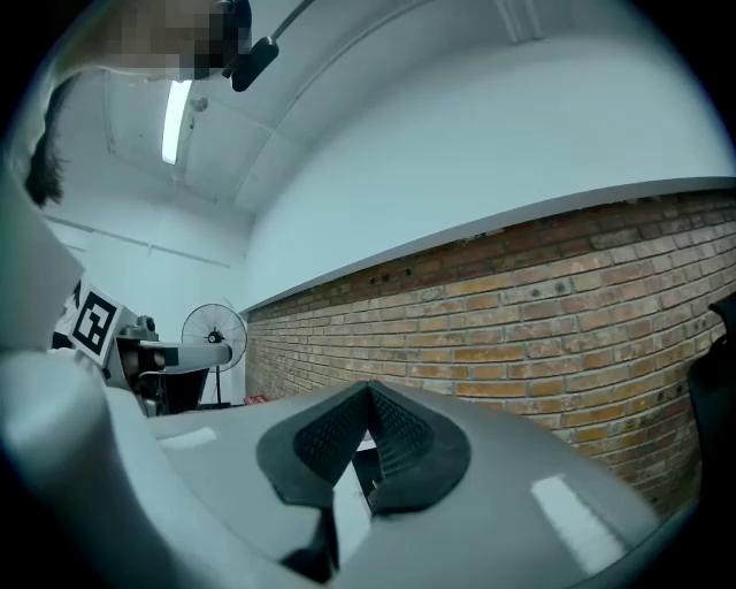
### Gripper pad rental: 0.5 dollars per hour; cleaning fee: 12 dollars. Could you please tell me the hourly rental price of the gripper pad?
0.5 dollars per hour

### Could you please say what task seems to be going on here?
The specific task isn't clear, but a gripper with black fingertips is positioned over a smooth grey surface in a room.

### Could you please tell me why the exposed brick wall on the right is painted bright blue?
The brick wall isn't bright blue; its bricks are in brown, orange and tan tones.

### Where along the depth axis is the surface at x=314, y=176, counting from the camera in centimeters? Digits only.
131.7

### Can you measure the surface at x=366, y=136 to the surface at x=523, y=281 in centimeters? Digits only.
127.7

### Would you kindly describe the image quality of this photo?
It is a wide fisheye view with strong curved distortion, dark corners and a slightly cool tint.

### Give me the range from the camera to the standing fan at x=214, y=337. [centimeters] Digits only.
164.4

